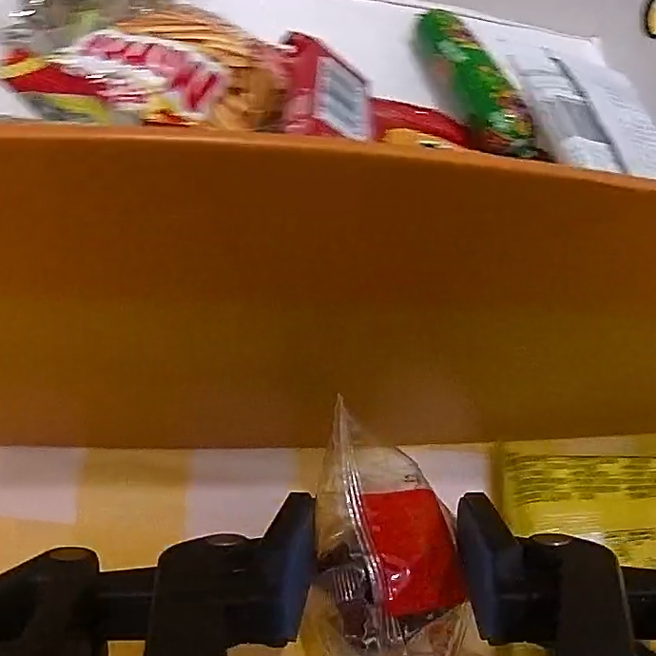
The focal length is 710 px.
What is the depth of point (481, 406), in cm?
17.7
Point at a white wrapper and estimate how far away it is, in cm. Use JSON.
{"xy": [592, 117], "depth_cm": 23.2}
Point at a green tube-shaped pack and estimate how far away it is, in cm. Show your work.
Location: (473, 84)
Edges: (454, 104), (505, 73)
Size in the image = √((505 - 454)² + (104 - 73)²) = 60 px
True size ≈ 2.2 cm
Depth = focal length × true size / size in the image = 710 × 2.2 / 60 = 26.0 cm
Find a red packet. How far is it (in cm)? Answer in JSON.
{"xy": [336, 93], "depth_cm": 20.3}
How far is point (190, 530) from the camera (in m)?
0.17
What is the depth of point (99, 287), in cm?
10.8
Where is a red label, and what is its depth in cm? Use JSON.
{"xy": [397, 554], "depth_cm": 13.3}
